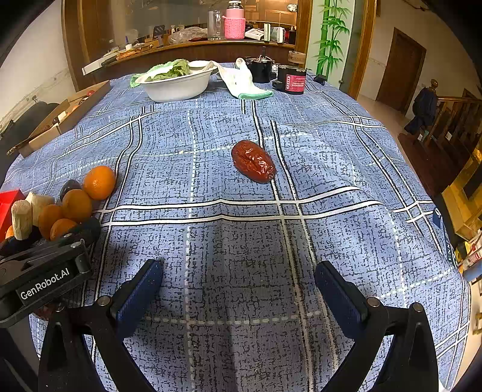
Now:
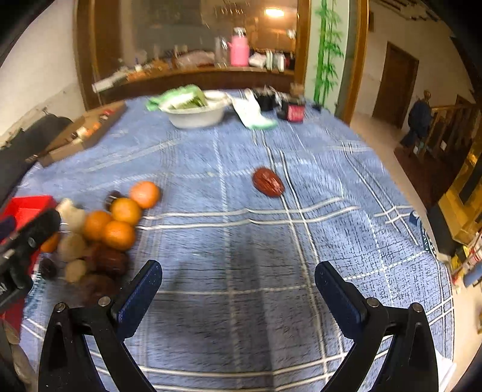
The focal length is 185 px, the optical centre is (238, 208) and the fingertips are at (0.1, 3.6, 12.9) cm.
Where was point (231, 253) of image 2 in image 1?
[192, 264]
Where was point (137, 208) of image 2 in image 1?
[87, 200]
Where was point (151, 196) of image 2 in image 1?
[104, 184]
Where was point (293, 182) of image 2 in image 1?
[288, 161]
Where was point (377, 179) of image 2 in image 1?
[394, 163]
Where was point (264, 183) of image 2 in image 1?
[246, 162]
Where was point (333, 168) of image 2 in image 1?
[340, 146]
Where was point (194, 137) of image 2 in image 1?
[170, 109]
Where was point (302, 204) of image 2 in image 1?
[299, 193]
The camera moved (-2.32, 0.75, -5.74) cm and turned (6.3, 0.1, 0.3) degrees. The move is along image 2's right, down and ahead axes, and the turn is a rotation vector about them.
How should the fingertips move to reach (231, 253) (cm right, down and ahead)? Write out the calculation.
Match in image 1: (192, 264)
Lens distortion: small
Corrected for the turn = (192, 264) rotated by (-6.3, -0.1, -0.3) degrees = (190, 287)
Parallax in x = 190 - 231 = -41 px
Pixels from centre = 190 - 238 = -48 px
Depth = (focal length · move right - pixels from centre · move ahead) / parallax = (185 · (-2.32) - (-48) · (-5.74)) / (-41) = (-429.2 - 275.52) / (-41) = -704.72 / (-41) = 17.2 cm
Right of the camera = (x - centre x) · depth / focal length = (231 - 238) · 17.2 / 185 = -0.7 cm
Down from the camera = (y - centre y) · depth / focal length = (253 - 208) · 17.2 / 185 = 4.2 cm
Offset = (right, down, depth) - fingertips = (-0.7, 4.2, 17.2) - (0.1, 3.6, 12.9) = (-0.8, 0.6, 4.3) cm
Between the fingers? no
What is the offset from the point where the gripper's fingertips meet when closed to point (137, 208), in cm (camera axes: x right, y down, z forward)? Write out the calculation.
Match in image 1: (87, 200)
Lens distortion: too large to triangulate
Depth ≈ 17.8 cm
Right of the camera ≈ -10.8 cm
Down from the camera ≈ 0.1 cm
Offset = (right, down, depth) - fingertips = (-10.8, 0.1, 17.8) - (0.1, 3.6, 12.9) = (-10.9, -3.5, 4.9) cm
Between the fingers? no
